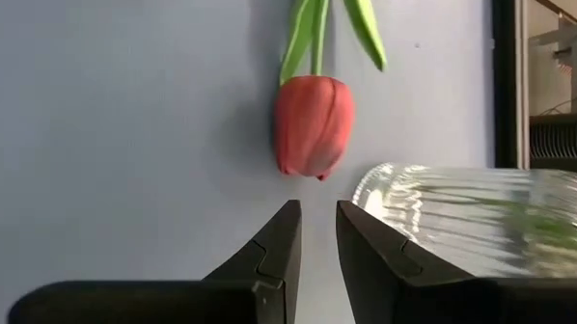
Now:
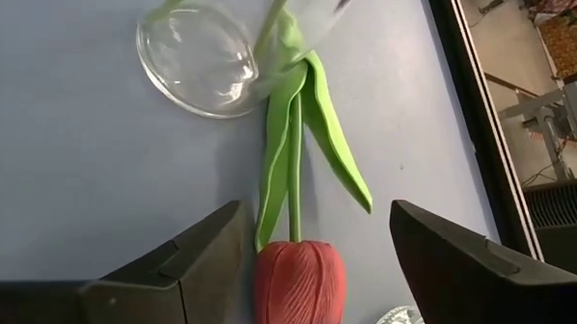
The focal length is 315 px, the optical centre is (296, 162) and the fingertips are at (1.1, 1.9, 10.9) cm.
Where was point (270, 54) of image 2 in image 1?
out of view
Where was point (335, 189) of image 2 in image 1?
[352, 45]
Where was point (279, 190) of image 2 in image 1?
[304, 38]
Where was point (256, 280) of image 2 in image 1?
[278, 107]
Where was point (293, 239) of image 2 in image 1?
[314, 72]
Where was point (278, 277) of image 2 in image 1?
[299, 100]
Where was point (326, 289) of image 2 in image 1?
[336, 116]
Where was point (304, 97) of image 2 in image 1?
out of view
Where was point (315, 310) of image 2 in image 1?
[325, 129]
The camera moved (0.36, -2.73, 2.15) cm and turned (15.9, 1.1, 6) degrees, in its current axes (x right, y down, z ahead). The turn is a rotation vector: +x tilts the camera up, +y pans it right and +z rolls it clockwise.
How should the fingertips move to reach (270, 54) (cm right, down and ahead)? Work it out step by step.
In image 1: out of view, so can't triangulate
Depth ≈ 14.4 cm
Right of the camera = (x − centre x) × depth ÷ focal length = (270 − 296) × 14.4 ÷ 315 = -1.2 cm
Down from the camera = (y − centre y) × depth ÷ focal length = (54 − 162) × 14.4 ÷ 315 = -4.9 cm
Offset = (right, down, depth) − fingertips = (-1.2, -4.9, 14.4) − (1.1, 1.9, 10.9) = (-2.3, -6.8, 3.5) cm
If I closed now, would that point be between the fingertips? no
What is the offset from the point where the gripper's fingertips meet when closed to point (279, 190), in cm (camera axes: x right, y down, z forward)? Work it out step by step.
In image 1: (304, 38)
Lens distortion: small
Without the rotation = (304, 38) rotated by (-15.9, -1.1, -6) degrees = (290, 131)
Shift in y = 131 − 190 = -59 px
Pixels from centre = 131 − 162 = -31 px
Depth = (focal length × move down − pixels from centre × move ahead) ÷ shift = (315 × (-2.73) − (-31) × 2.15) ÷ (-59) = (-859.95 − (-66.65)) ÷ (-59) = -793.3 ÷ (-59) = 13.4 cm
Right of the camera = (x − centre x) × depth ÷ focal length = (279 − 296) × 13.4 ÷ 315 = -0.7 cm
Down from the camera = (y − centre y) × depth ÷ focal length = (190 − 162) × 13.4 ÷ 315 = 1.2 cm
Offset = (right, down, depth) − fingertips = (-0.7, 1.2, 13.4) − (1.1, 1.9, 10.9) = (-1.8, -0.7, 2.5) cm
If I closed now, would that point be between the fingertips? no
